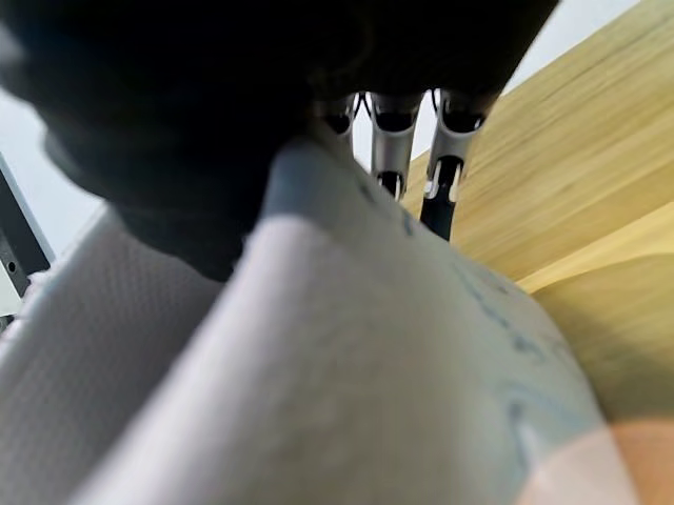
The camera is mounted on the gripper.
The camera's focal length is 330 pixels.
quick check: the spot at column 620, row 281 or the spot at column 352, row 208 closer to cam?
spot at column 352, row 208
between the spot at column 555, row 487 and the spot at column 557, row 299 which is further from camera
spot at column 557, row 299
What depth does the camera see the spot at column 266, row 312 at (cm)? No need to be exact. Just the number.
5
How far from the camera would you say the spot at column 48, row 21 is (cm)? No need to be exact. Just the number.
4
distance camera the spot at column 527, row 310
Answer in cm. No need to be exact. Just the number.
11
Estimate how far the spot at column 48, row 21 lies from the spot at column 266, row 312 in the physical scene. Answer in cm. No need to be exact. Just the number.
4
